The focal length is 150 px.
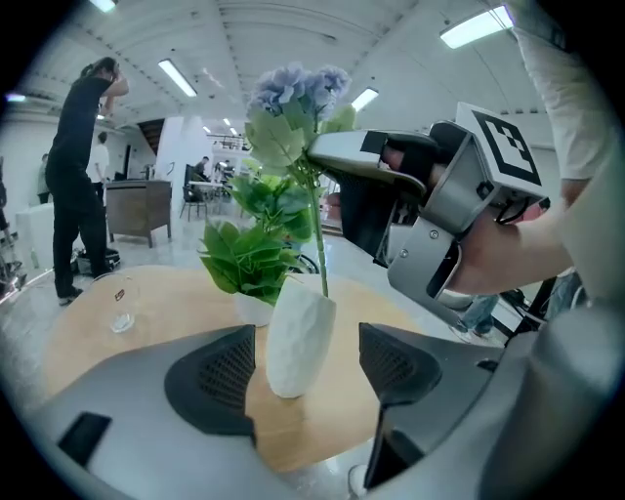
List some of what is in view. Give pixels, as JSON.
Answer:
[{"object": "blue flowers", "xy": [298, 87]}, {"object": "leafy green plant", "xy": [250, 259]}, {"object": "white vase", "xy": [298, 337]}, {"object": "small clear glass", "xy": [121, 307]}, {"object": "round wooden desk", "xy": [78, 321]}]

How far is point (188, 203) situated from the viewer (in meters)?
2.458

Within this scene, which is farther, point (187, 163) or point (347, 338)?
point (187, 163)

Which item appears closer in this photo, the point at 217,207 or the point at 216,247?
the point at 216,247

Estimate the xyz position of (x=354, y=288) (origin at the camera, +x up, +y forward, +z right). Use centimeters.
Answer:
(-15.5, 60.0, 18.6)

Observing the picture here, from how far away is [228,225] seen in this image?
0.755 ft

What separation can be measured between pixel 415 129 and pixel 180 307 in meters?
4.323

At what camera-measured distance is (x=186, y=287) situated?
1.189 feet

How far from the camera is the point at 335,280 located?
0.628 meters

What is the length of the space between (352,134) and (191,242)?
2.299 m

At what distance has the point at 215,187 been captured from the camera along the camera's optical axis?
10.731 feet

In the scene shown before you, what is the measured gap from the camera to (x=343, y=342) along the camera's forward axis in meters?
0.333

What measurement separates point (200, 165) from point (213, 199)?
1191mm

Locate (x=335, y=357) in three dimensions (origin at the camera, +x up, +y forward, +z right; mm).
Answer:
(-237, 286, 55)

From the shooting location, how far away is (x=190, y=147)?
310.8 centimetres

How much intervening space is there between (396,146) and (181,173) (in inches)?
198.85

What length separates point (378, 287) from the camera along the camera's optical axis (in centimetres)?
167.6

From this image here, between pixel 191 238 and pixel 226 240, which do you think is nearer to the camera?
pixel 226 240
